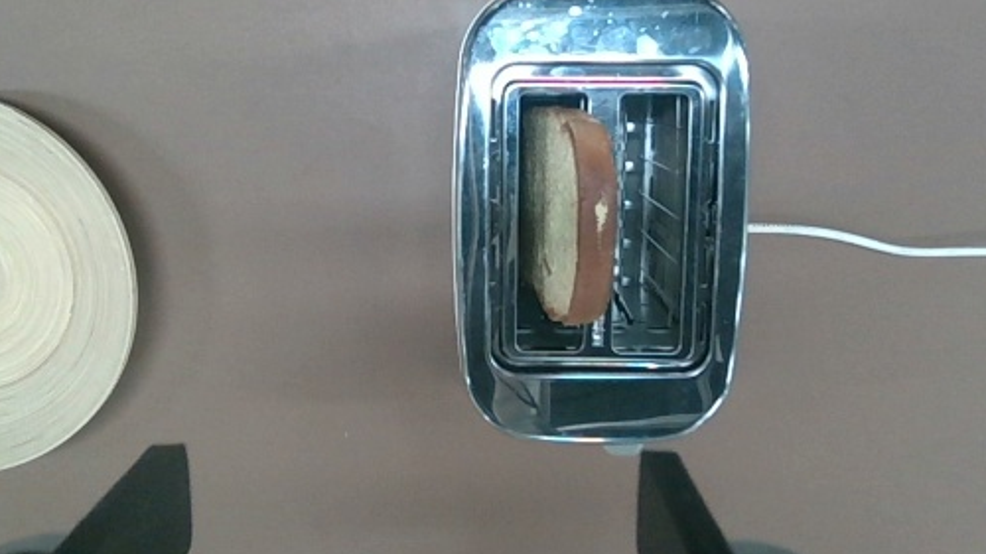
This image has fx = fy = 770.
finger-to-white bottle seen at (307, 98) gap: No white bottle in view.
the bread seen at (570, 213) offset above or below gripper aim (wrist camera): 1.0 in up.
